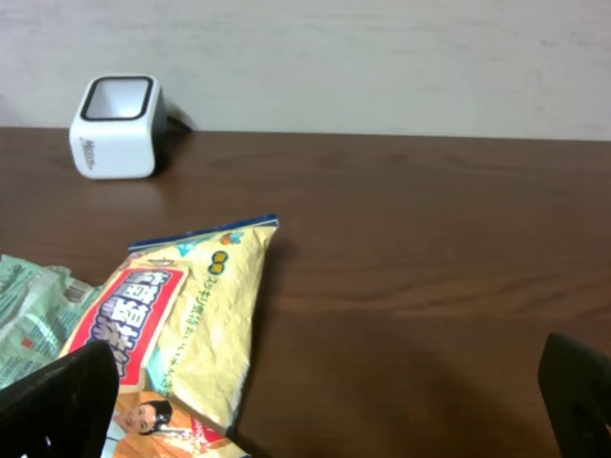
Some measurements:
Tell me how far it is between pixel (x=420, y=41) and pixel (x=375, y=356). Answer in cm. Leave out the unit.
41.1
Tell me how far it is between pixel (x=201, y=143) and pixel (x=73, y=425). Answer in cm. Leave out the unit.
51.7
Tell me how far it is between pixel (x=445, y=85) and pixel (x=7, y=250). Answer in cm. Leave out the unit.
52.5
